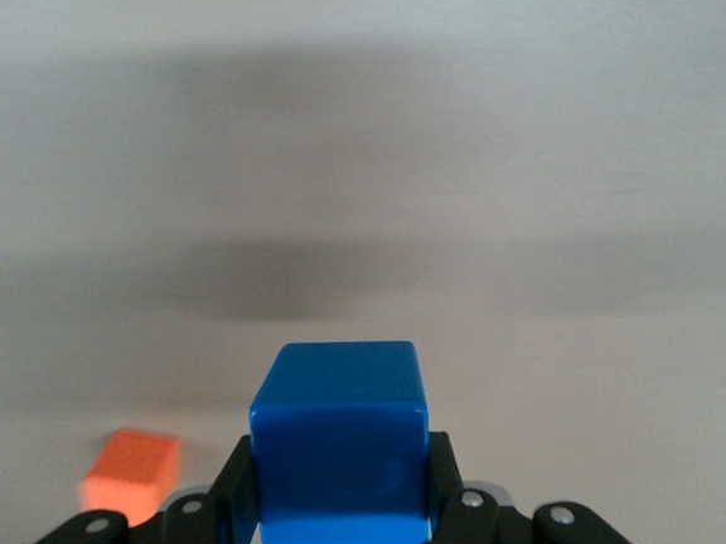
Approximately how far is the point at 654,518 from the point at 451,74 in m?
0.404

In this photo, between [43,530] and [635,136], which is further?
[43,530]

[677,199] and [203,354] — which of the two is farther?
[203,354]

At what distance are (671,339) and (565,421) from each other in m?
0.096

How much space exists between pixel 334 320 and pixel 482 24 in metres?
0.197

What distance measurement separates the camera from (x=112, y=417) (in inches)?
15.15

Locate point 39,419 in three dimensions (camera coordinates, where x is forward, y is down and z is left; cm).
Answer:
(39.0, 11.8, 25.7)

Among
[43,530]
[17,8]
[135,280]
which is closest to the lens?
[17,8]

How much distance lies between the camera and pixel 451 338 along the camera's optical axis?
0.332 m

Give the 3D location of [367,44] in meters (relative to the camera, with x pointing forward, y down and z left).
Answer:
(0.255, -0.119, -0.002)

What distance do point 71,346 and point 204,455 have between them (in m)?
0.133

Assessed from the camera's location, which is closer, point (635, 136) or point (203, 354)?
point (635, 136)

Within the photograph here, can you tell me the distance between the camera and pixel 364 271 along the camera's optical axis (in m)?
0.314

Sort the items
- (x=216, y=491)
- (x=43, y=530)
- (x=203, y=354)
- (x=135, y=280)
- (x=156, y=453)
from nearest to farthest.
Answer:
(x=216, y=491) < (x=135, y=280) < (x=203, y=354) < (x=156, y=453) < (x=43, y=530)

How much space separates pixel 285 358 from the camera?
0.538ft

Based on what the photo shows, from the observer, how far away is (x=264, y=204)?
0.977ft

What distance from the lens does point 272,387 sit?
143mm

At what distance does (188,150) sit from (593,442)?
355 millimetres

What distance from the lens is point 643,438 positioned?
365 mm

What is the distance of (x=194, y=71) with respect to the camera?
0.871 feet

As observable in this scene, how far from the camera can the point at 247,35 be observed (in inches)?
10.08

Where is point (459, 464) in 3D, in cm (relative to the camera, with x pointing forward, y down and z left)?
(38.7, 15.5, -7.7)

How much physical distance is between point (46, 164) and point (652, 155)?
353 mm
